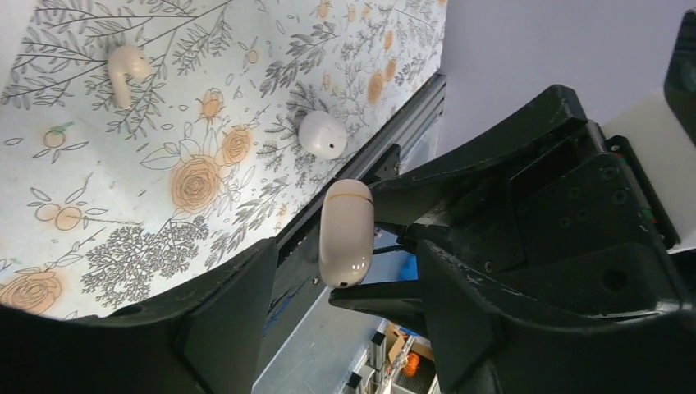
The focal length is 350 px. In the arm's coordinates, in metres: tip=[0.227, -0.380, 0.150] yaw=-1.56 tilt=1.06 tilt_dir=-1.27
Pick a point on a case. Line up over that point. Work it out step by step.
Case: at (345, 233)
Going straight down, the gripper lands at: (344, 245)
Gap right in the picture ≈ -0.001 m
Gap up in the picture ≈ 0.008 m
Picture right, in the arm's axes = (cos(yaw), sin(yaw)) = (cos(-1.56), sin(-1.56)) = (0.011, -1.000)
Picture up, in the arm's axes = (-sin(yaw), cos(yaw)) = (1.000, 0.011)
Move = gap right × picture right + gap up × picture up = -0.001 × (0.011, -1.000) + 0.008 × (1.000, 0.011) = (0.008, 0.001) m
Target = tip + move = (0.227, -0.380) + (0.008, 0.001) = (0.235, -0.379) m
Distance to move = √(0.008² + 0.001²) = 0.008 m
Lined up before the move (within 0.02 m)? 0.008 < 0.02, so yes
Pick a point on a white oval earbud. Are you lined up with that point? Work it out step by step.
White oval earbud: at (322, 135)
Going straight down, the gripper lands at: (344, 245)
Gap right in the picture ≈ 0.149 m, after correcting for the viewing angle (in raw pixels, the point is left of the landing spot)
Gap up in the picture ≈ -0.037 m, after correcting for the viewing angle (in raw pixels, the point is above the landing spot)
Picture right, in the arm's axes = (cos(yaw), sin(yaw)) = (cos(-1.56), sin(-1.56)) = (0.011, -1.000)
Picture up, in the arm's axes = (-sin(yaw), cos(yaw)) = (1.000, 0.011)
Move = gap right × picture right + gap up × picture up = 0.149 × (0.011, -1.000) + (-0.037) × (1.000, 0.011) = (-0.035, -0.149) m
Target = tip + move = (0.227, -0.380) + (-0.035, -0.149) = (0.192, -0.529) m
Distance to move = √((-0.035)² + (-0.149)²) = 0.153 m
Lined up (within 0.02 m)? 0.153 ≥ 0.02, so no
